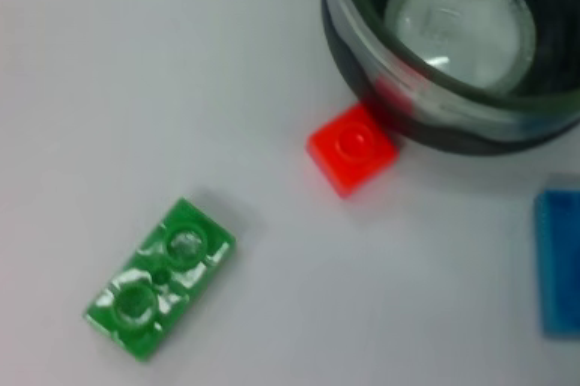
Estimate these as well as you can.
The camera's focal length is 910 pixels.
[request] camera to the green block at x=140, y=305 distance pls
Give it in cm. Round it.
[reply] around 20 centimetres
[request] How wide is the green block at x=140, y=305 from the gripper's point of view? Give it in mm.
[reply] around 16 millimetres
